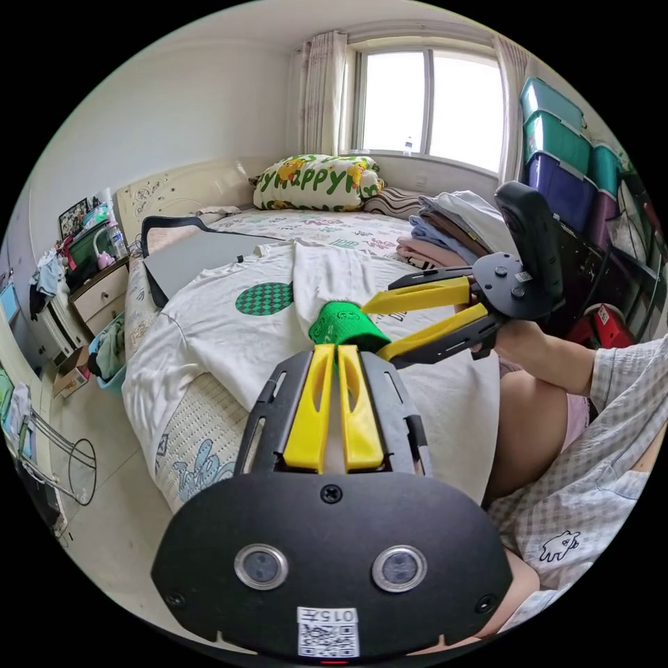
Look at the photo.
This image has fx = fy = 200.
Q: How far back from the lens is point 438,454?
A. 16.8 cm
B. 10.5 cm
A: A. 16.8 cm
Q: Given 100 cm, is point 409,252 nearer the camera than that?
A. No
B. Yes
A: B. Yes
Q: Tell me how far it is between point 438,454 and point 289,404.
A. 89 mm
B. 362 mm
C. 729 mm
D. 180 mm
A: D. 180 mm
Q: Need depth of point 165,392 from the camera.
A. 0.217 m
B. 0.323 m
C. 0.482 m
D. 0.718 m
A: A. 0.217 m
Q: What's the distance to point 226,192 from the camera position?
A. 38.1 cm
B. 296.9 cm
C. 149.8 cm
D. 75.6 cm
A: C. 149.8 cm
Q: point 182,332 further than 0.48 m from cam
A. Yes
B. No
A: B. No
